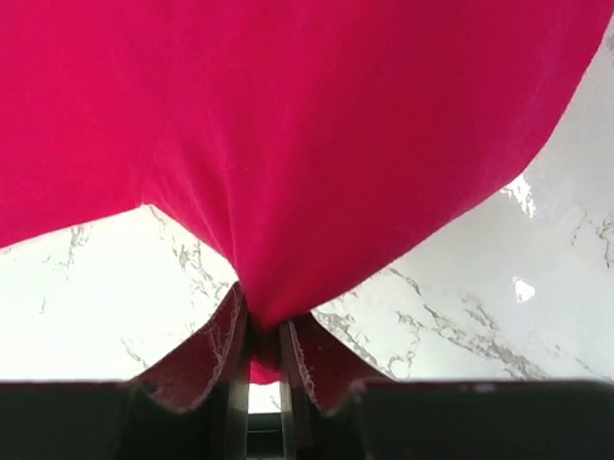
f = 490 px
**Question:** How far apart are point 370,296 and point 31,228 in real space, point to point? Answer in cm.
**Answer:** 17.6 cm

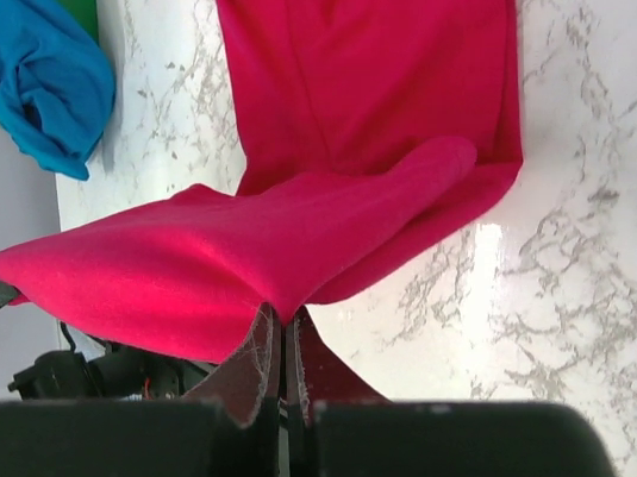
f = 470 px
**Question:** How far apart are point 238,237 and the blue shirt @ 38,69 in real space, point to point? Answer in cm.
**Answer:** 47.0 cm

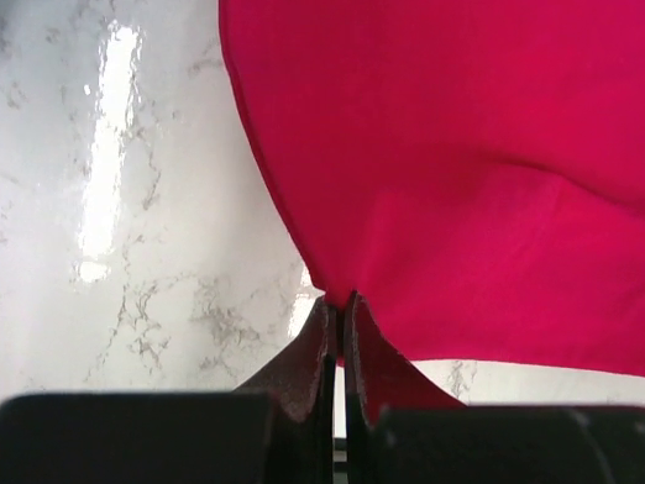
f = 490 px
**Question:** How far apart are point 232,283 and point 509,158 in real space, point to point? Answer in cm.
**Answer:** 17.0 cm

